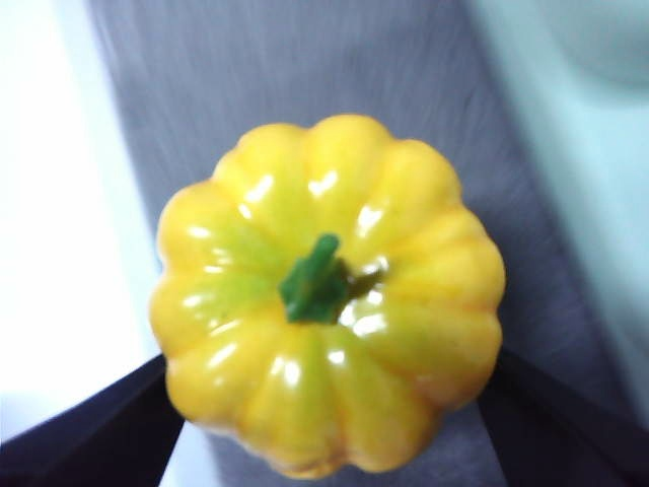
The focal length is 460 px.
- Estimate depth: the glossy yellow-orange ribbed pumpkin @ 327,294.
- 0.090 meters
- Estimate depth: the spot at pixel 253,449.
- 0.092 meters
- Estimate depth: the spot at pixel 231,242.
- 0.096 meters
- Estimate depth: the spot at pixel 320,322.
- 0.091 meters
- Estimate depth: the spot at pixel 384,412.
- 0.088 meters
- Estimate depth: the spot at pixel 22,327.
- 0.195 meters
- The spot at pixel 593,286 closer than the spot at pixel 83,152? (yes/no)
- yes
